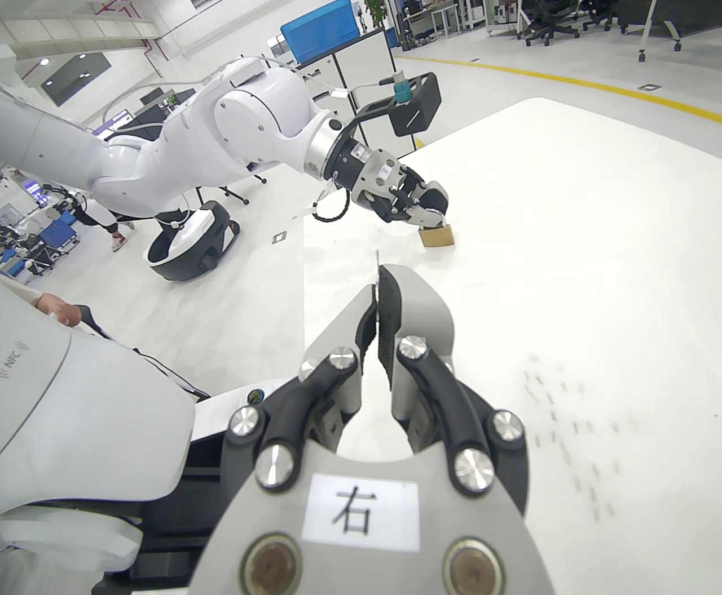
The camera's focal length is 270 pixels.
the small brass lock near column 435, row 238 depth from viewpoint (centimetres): 37.8
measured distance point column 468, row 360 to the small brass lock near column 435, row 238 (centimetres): 17.9
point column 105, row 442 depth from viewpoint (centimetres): 28.0
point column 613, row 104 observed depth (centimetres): 169.1
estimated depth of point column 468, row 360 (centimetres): 26.5
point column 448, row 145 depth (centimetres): 58.1
